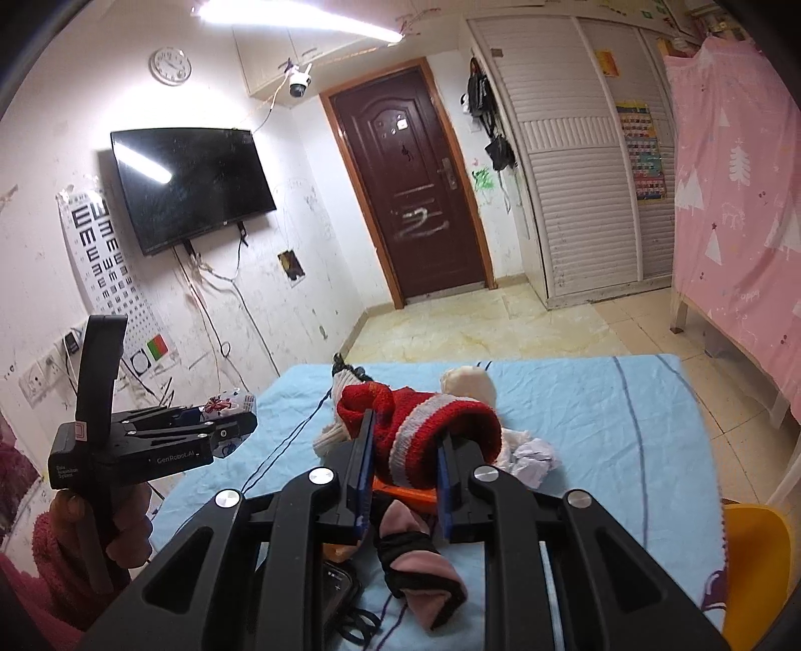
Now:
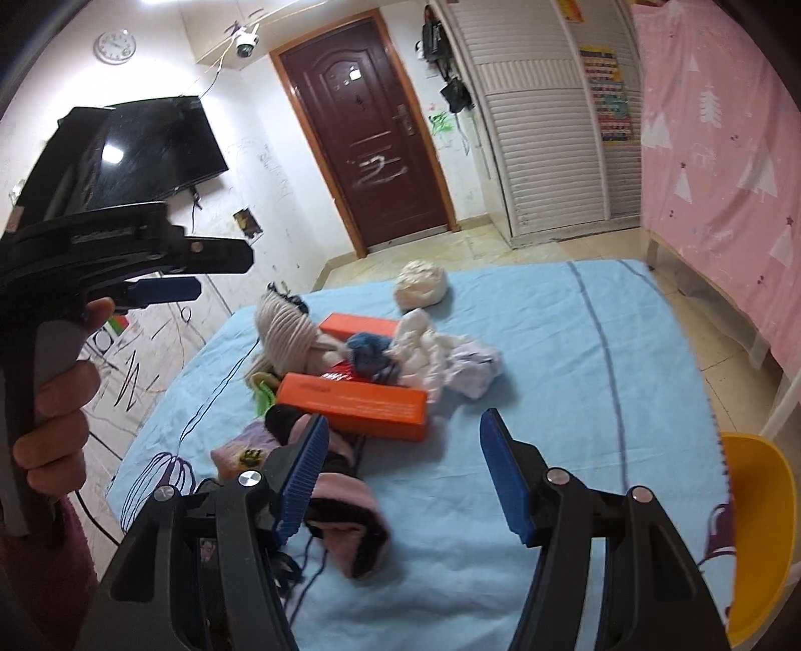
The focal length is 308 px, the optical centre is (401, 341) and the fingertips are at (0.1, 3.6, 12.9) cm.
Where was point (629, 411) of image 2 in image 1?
[654, 501]
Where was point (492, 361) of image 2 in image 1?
[551, 460]
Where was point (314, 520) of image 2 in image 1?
[404, 588]
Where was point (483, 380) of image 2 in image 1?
[542, 474]
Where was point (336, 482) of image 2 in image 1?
[423, 557]
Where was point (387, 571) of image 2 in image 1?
[458, 624]
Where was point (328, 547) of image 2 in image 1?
[409, 607]
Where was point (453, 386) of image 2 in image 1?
[519, 479]
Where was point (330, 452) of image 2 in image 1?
[415, 531]
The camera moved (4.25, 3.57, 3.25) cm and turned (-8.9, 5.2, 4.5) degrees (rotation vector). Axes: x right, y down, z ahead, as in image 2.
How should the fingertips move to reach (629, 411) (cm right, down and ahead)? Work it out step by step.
In image 1: (654, 501)
Lens distortion: too large to triangulate
Depth by eye: about 14.6 cm
Right of the camera: about 13.8 cm
Down from the camera: about 4.3 cm
Offset = (right, down, depth) - fingertips = (13.8, 4.3, 14.6) - (0.1, 3.6, 12.9) = (13.7, 0.7, 1.7) cm
If I closed now, would that point be between the fingertips? no
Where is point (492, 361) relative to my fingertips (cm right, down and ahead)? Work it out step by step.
In image 1: (551, 460)
Lens distortion: too large to triangulate
Depth by eye: about 18.8 cm
Right of the camera: about 5.7 cm
Down from the camera: about 1.3 cm
Offset = (right, down, depth) - fingertips = (5.7, 1.3, 18.8) - (0.1, 3.6, 12.9) = (5.6, -2.3, 5.9) cm
If I closed now, would that point be between the fingertips? no
